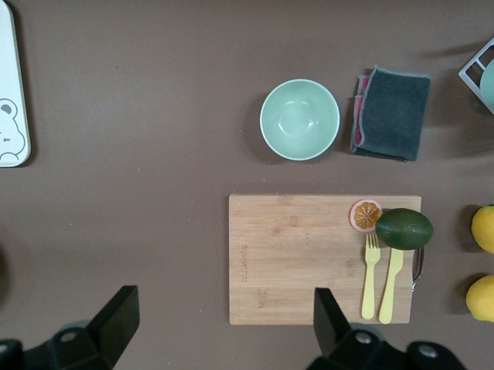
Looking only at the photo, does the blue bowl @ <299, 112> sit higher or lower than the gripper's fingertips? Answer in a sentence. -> In the photo, the blue bowl @ <299, 112> appears higher than the gripper's fingertips.
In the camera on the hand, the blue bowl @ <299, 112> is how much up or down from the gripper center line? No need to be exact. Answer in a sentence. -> That's 142mm up, gripper frame.
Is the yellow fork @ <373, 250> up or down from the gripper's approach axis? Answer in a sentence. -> You'd move down.
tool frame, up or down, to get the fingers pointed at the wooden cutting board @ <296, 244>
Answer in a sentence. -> It's down.
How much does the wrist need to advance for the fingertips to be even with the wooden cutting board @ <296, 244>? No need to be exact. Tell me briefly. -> About 344mm along the axis.
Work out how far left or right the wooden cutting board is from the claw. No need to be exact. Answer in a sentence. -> I'd say 95mm to the right.
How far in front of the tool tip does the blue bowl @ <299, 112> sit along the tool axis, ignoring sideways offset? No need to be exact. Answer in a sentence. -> The blue bowl @ <299, 112> is 336mm ahead.
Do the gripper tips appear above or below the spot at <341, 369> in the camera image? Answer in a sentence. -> The gripper tips appear above the spot at <341, 369> in the camera image.
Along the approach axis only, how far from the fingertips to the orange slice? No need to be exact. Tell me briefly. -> The orange slice: 338mm.
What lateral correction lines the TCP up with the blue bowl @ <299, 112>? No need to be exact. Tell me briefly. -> About 95mm to the right.
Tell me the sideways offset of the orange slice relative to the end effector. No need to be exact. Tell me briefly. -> From here, 213mm to the right.
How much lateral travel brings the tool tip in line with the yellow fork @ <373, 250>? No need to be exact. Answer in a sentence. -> My estimate is 227mm to the right.
